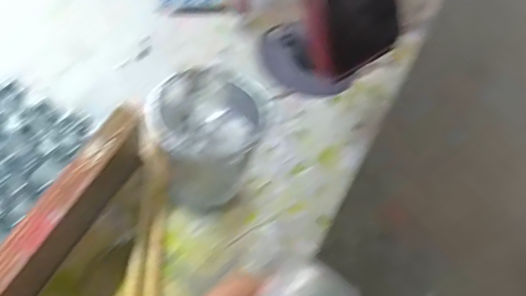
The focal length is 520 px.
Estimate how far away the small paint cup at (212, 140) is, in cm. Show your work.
Edges: (204, 66), (204, 215)
True size ≈ 9.2 cm
Apparent size = 215 − 66 = 149 px
Distance from the camera = focal length × true size ÷ apparent size = 520 × 9.2 ÷ 149 = 32.1 cm
